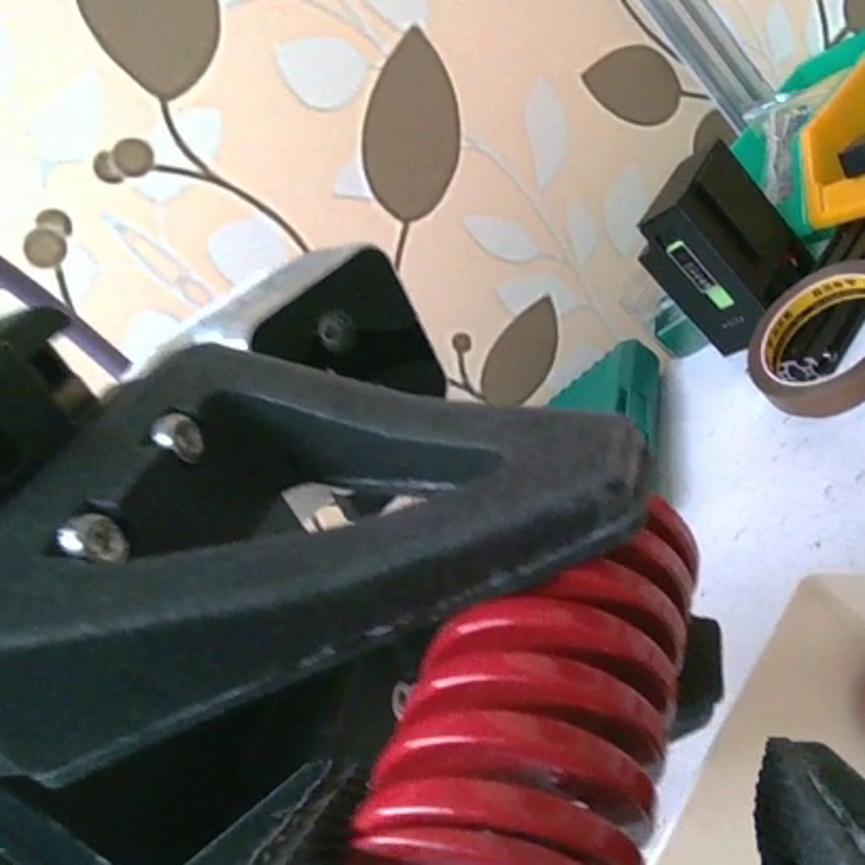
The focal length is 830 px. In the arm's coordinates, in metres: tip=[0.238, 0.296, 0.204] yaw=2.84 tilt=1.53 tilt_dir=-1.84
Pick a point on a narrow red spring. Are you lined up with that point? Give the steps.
Narrow red spring: at (512, 796)
Going straight down, the gripper lands at: (548, 789)
Offset right in the picture ≈ 0.007 m (measured in the arm's xy plane; from this camera angle, the point appears left of the landing spot)
Offset up in the picture ≈ -0.012 m
Picture right, in the arm's axes = (cos(yaw), sin(yaw)) = (cos(2.84), sin(2.84)) = (-0.955, 0.297)
Picture up, in the arm's axes = (-sin(yaw), cos(yaw)) = (-0.297, -0.955)
Move = offset right × picture right + offset up × picture up = 0.007 × (-0.955, 0.297) + (-0.012) × (-0.297, -0.955) = (-0.003, 0.014) m
New position = tip + move = (0.238, 0.296) + (-0.003, 0.014) = (0.235, 0.310) m
Distance to move = √((-0.003)² + 0.014²) = 0.014 m
Lined up (within 0.02 m)? 0.014 < 0.02, so yes
